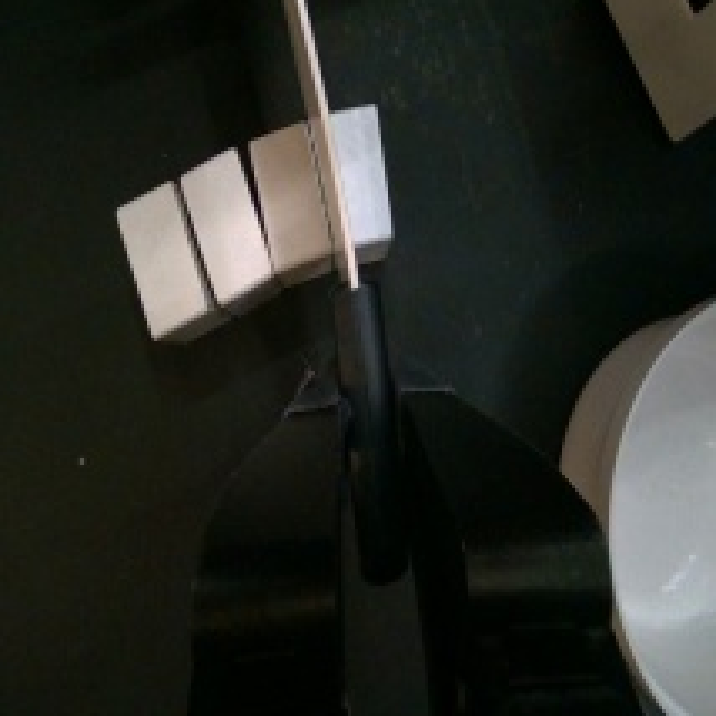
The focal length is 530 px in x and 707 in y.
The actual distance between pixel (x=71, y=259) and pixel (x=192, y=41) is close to 0.091 metres.
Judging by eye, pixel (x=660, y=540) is 0.223 metres from the camera.
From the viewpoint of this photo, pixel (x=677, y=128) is 0.226 metres away.
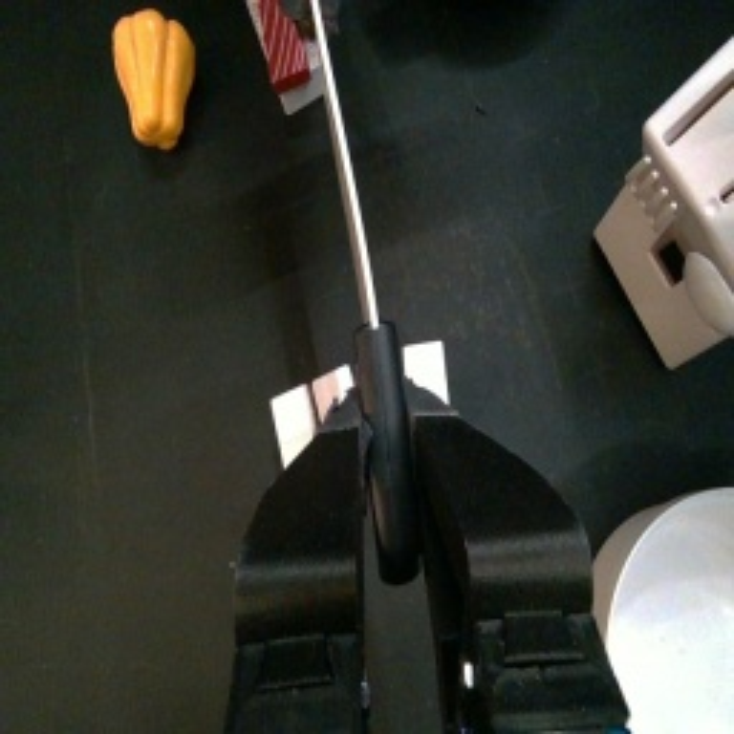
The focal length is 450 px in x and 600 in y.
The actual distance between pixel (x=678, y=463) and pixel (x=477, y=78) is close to 0.241 metres.
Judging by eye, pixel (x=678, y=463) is 0.259 metres from the camera.
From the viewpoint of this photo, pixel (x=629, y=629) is 0.238 metres away.
